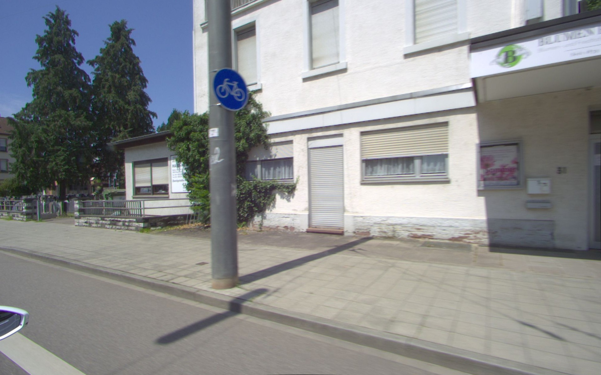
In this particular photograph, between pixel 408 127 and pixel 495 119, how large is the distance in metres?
1.84

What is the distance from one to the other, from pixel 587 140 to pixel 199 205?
1085 centimetres

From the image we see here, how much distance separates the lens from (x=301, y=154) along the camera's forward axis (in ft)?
30.5

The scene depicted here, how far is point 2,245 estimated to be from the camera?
8.76 m

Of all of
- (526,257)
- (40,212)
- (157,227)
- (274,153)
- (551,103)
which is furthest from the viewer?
(40,212)

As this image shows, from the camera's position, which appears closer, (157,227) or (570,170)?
(570,170)

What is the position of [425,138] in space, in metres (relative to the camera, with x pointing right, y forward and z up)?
(3.04, 7.47, 1.27)

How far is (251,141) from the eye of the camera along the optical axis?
1016 cm

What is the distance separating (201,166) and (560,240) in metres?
10.4

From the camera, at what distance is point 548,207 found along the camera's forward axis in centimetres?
616

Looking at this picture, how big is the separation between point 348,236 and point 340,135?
272 centimetres

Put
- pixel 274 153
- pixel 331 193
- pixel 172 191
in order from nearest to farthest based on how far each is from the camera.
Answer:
pixel 331 193
pixel 274 153
pixel 172 191

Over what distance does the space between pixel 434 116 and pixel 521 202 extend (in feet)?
8.44

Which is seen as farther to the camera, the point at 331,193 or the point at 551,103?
the point at 331,193

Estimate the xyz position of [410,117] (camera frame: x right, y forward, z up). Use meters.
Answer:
(2.72, 7.61, 1.80)

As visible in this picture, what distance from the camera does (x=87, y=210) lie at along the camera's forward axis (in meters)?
13.1

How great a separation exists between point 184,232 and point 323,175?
4917mm

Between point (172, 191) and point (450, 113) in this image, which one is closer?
point (450, 113)

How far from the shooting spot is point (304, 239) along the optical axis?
8.22 meters

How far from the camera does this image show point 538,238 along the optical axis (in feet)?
20.7

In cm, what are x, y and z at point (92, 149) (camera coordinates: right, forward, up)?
(-1731, 2557, 350)

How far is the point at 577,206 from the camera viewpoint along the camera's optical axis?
236 inches

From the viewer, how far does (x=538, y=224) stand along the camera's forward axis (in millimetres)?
6299
